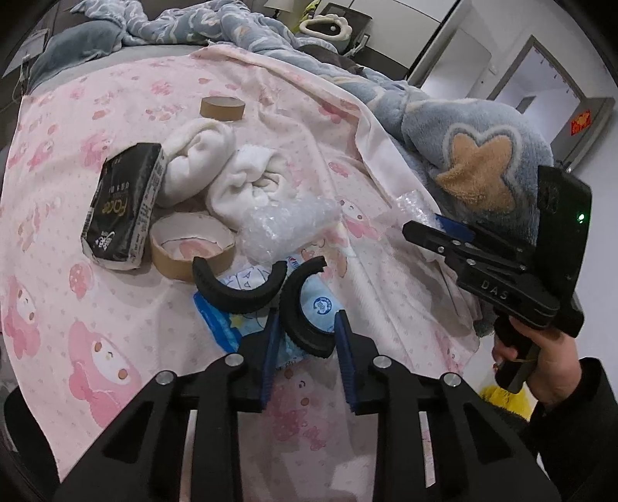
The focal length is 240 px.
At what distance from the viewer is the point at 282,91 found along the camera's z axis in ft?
0.935

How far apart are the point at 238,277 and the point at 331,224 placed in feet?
0.228

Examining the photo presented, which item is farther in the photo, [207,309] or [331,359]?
[331,359]

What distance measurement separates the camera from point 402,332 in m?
0.158

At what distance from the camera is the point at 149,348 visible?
0.320 ft

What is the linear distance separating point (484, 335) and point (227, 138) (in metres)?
0.334

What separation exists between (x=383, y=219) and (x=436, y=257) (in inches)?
2.70

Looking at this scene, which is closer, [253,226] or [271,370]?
[271,370]

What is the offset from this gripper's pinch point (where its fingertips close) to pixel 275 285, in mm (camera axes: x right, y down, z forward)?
(-15, -20, -16)

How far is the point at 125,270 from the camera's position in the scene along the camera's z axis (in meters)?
0.113

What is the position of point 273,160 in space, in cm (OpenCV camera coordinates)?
(-2.4, -6.9, 16.0)

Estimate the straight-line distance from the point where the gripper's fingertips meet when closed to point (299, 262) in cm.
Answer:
3.5

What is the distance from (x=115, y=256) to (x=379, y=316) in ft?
0.494

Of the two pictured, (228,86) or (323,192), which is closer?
(323,192)

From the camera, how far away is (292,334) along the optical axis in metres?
0.110

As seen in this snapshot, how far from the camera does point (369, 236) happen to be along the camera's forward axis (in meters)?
0.211

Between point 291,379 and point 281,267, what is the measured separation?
0.199 ft

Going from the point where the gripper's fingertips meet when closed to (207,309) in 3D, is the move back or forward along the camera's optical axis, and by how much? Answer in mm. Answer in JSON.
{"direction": "back", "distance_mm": 21}

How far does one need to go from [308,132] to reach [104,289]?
227 mm

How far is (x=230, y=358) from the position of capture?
7.6cm

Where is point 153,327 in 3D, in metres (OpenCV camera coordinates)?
(-0.083, 0.039, 0.105)

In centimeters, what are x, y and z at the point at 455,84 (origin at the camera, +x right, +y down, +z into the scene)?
(136.8, -157.6, 142.0)

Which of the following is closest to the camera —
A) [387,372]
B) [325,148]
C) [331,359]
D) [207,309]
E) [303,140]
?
[387,372]

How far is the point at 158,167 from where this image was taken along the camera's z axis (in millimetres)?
110

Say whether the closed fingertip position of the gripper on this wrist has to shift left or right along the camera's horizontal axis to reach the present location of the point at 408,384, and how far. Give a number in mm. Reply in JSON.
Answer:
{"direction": "right", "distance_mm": 32}

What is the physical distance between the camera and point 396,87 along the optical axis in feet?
1.553

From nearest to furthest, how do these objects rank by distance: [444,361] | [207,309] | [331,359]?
[207,309] < [331,359] < [444,361]
